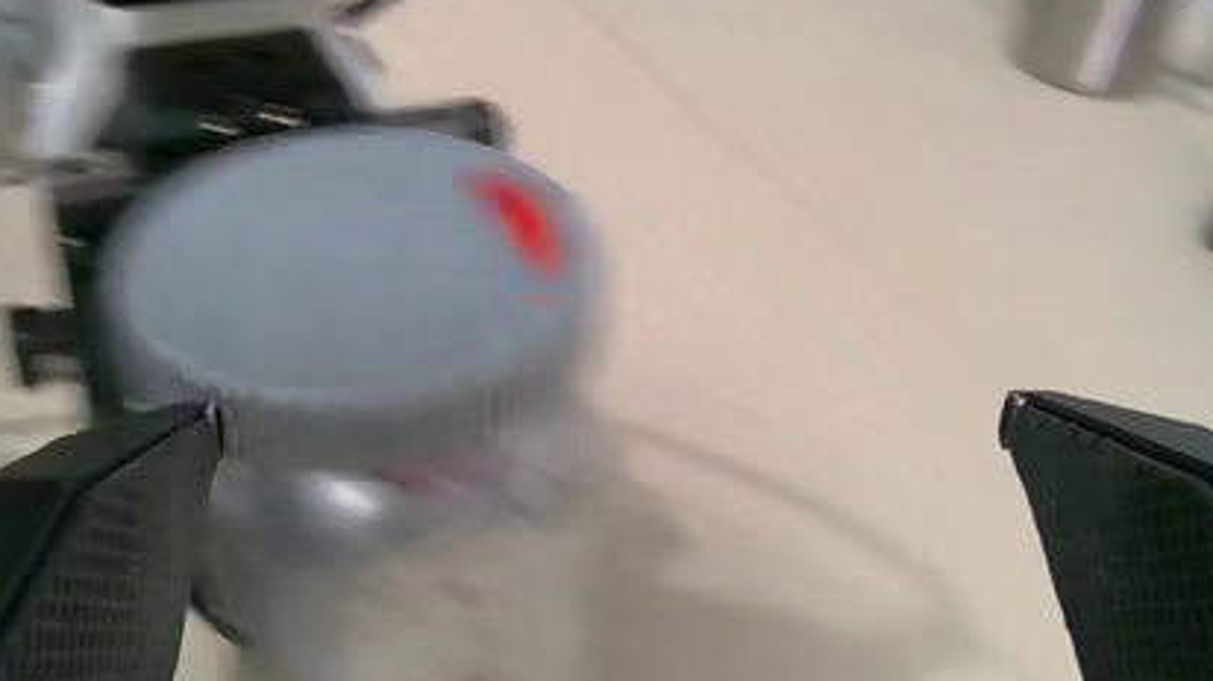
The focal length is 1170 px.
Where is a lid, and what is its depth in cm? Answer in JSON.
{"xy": [374, 289], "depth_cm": 12.2}
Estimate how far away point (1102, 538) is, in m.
0.088
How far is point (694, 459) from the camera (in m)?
0.361
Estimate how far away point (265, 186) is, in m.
0.137
